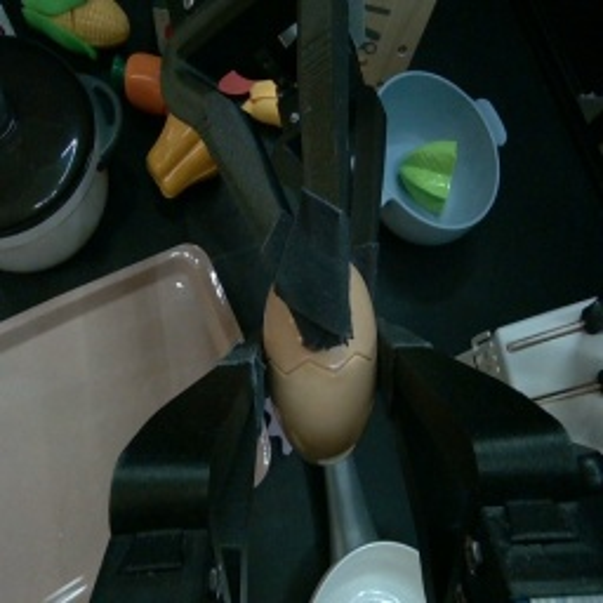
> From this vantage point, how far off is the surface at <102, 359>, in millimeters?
Approx. 258 mm
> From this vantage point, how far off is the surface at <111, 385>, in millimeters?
Approx. 255 mm
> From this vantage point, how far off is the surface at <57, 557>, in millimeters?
Approx. 222 mm
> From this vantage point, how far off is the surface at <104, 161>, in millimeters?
Approx. 254 mm
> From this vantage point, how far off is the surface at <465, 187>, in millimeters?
Approx. 331 mm
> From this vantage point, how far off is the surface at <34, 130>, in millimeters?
Approx. 226 mm
